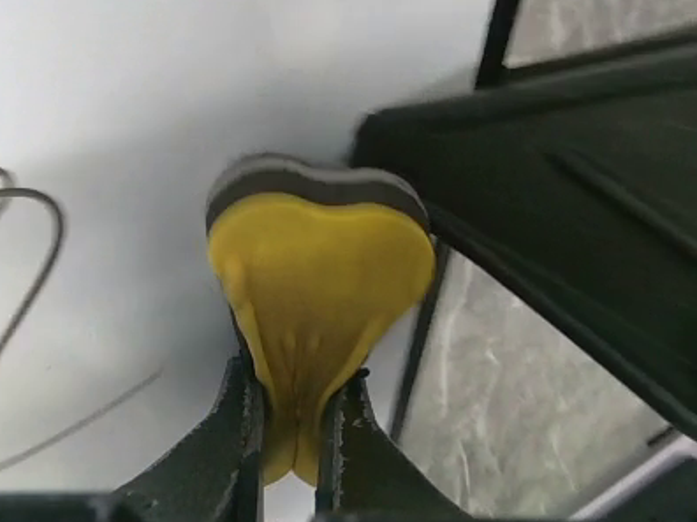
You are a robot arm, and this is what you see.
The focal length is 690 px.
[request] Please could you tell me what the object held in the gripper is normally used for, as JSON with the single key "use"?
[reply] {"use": "cleaning and scrubbing, such as washing dishes"}
[request] What's nearer the camera in this picture, the point at (203, 394) or the small yellow sponge at (314, 268)?
[reply] the small yellow sponge at (314, 268)
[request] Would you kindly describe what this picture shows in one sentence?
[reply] A dark gripper is squeezing a yellow sponge with a dark grey layer above a white surface, with a black object to the right and a thin wire to the left.
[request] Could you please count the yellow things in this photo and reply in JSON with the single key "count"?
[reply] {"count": 1}
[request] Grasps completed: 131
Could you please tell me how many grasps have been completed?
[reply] 131 grasps have been completed.
